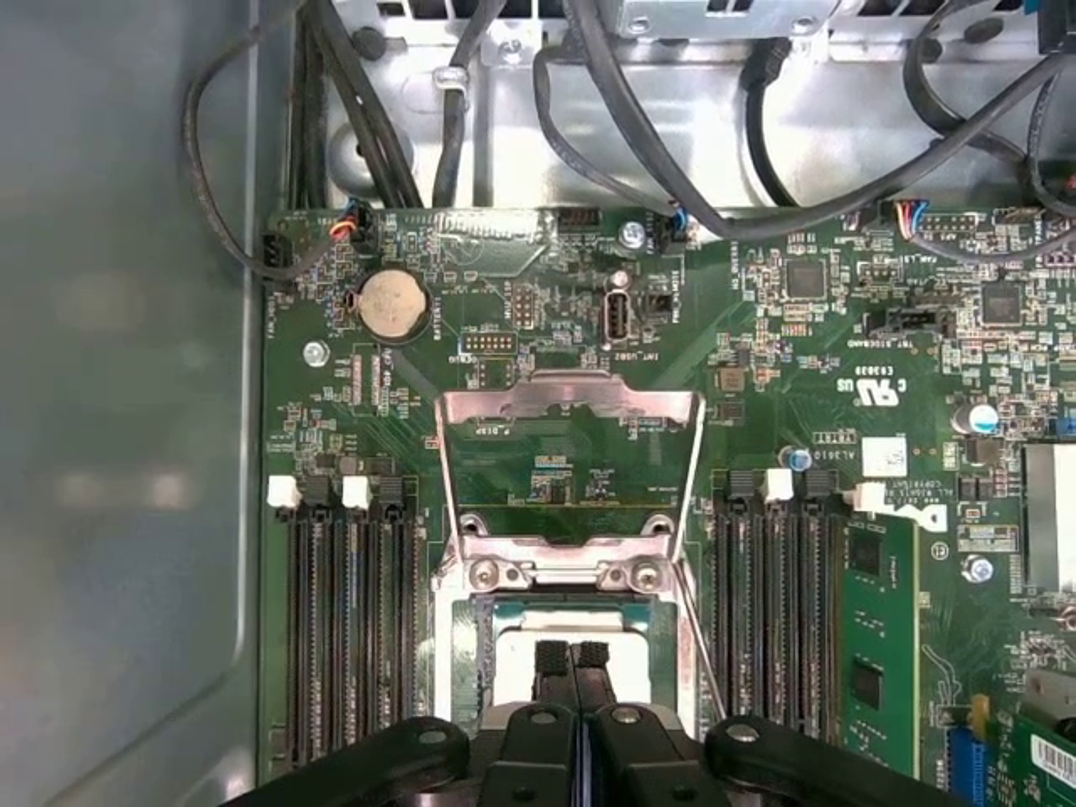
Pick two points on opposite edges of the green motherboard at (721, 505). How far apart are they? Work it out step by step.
True size: about 21.6 cm
Edges: (270, 500), (1025, 509)
Size in pixels = sqrt((1025 - 270)^2 + (509 - 500)^2) = 755 px
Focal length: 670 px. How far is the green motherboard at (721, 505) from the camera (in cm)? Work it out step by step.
Distance from the camera = focal length * true size / size in pixels = 670 * 21.6 / 755 = 19.2 cm
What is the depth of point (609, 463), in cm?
19.7
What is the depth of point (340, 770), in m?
0.095
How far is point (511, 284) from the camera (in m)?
0.200
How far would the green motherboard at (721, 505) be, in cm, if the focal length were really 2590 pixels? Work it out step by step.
Distance from the camera = focal length * true size / size in pixels = 2590 * 21.6 / 755 = 74.1 cm
